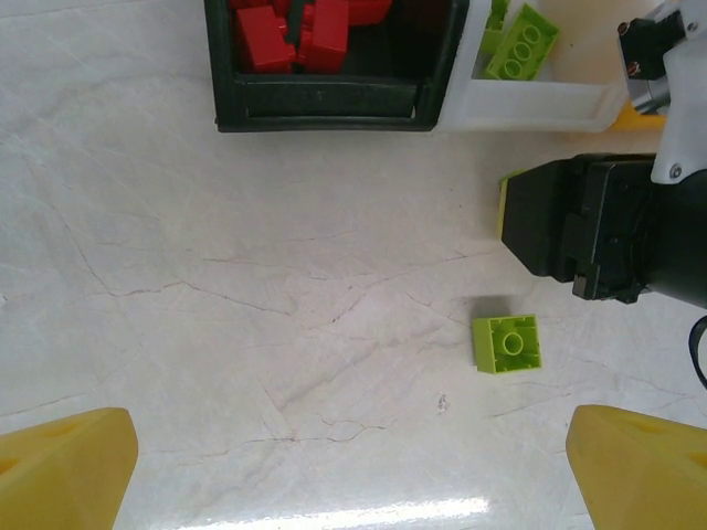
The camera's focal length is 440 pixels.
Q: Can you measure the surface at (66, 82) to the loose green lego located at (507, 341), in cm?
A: 28.4 cm.
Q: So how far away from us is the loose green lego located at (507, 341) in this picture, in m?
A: 0.253 m.
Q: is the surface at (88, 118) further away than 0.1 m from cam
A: Yes.
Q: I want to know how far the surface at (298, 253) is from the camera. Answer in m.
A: 0.248 m.
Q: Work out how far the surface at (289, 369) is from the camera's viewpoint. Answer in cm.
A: 23.8 cm.
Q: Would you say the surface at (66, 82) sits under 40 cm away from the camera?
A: Yes.
